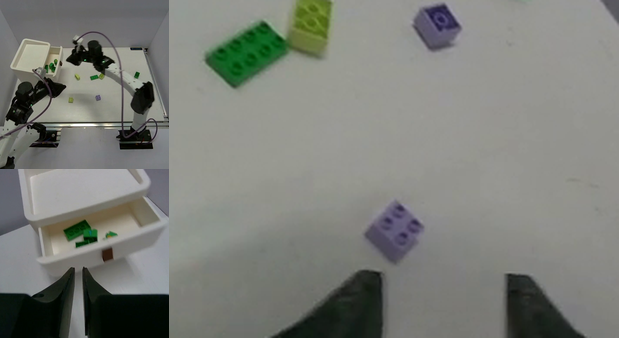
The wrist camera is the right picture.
[INFO] viewer distance to the lavender lego at [394, 227]: 51.9 centimetres
[INFO] closer to camera (the surface at [347, 257] vs the surface at [506, 16]): The surface at [347, 257]
[INFO] camera depth of the surface at [505, 113]: 65.8 centimetres
[INFO] d(the surface at [610, 65], the lavender lego at [394, 227]): 39.2 centimetres
